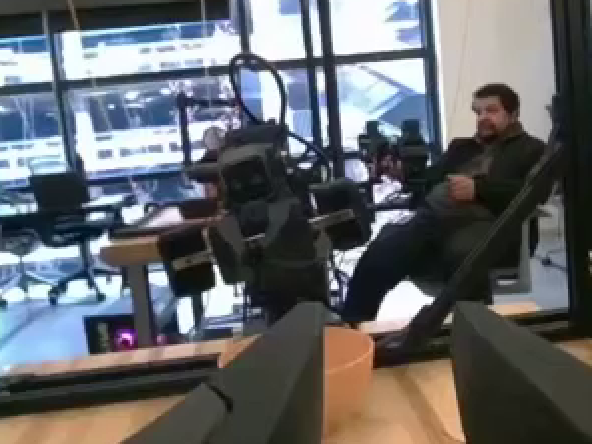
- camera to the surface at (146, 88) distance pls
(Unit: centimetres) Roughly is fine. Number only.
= 434
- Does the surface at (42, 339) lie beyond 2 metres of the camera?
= yes
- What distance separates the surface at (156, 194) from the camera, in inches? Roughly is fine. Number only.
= 173
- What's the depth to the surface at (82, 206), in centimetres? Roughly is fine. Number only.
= 400
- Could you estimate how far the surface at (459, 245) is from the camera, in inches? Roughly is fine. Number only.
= 84
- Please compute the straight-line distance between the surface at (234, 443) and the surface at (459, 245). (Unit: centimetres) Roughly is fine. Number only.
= 214
